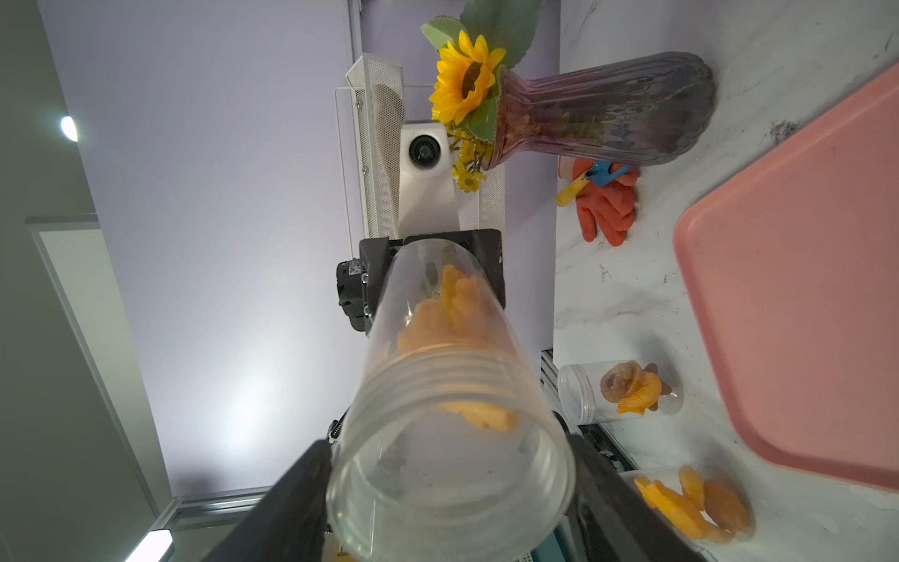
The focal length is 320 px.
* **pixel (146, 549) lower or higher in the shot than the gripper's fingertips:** lower
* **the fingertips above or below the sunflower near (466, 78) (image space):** below
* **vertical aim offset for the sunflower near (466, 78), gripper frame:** 10.8cm up
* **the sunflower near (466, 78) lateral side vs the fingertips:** right
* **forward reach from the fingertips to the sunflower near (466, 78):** 27.1cm
